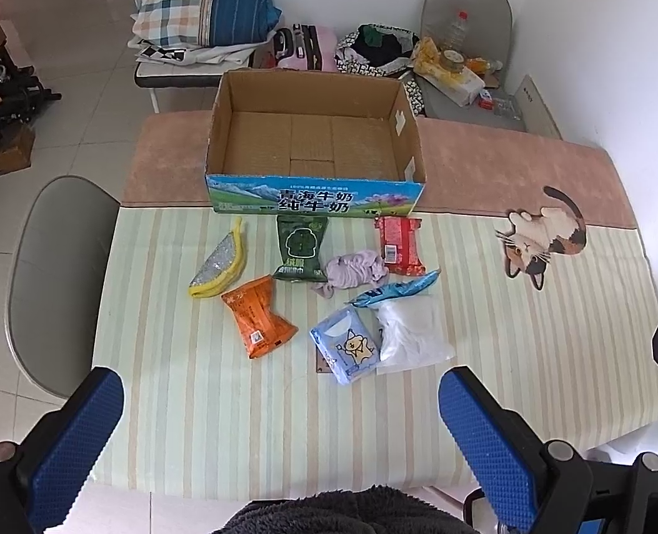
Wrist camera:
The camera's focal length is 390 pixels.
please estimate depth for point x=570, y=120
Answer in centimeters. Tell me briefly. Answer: Depth: 101.8 centimeters.
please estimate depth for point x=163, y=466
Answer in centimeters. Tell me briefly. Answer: Depth: 45.6 centimeters.
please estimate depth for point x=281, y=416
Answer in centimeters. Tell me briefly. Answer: Depth: 51.4 centimeters.
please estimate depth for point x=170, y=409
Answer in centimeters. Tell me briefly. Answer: Depth: 49.2 centimeters.
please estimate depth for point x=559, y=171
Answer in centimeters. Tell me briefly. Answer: Depth: 79.2 centimeters.
